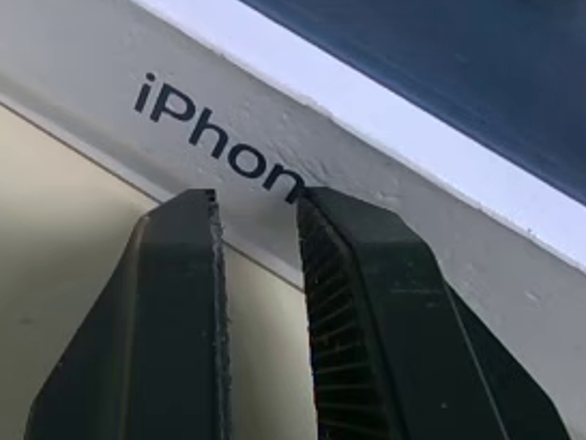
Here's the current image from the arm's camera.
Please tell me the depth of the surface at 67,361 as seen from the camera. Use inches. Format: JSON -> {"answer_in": 2.7}
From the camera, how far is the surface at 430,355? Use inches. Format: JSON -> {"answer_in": 2.7}
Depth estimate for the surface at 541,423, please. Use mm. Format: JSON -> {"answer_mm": 68}
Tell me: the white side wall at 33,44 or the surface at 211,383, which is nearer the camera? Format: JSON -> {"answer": "surface at 211,383"}
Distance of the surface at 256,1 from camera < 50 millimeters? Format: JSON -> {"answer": false}
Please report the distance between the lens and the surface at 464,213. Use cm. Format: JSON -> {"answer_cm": 9.9}
